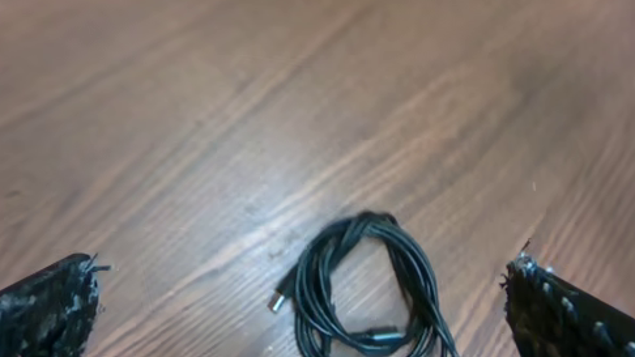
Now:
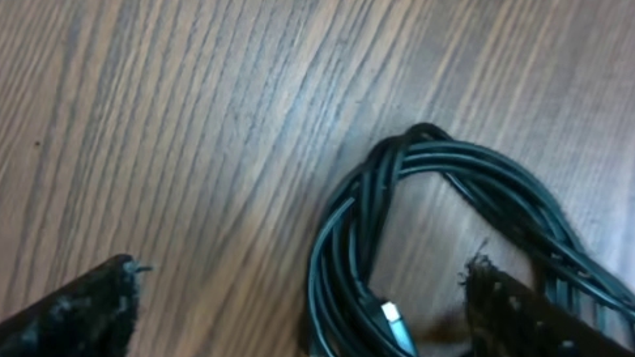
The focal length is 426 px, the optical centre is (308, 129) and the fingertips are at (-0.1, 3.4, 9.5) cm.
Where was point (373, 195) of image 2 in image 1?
[351, 235]
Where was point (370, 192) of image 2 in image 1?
[350, 233]
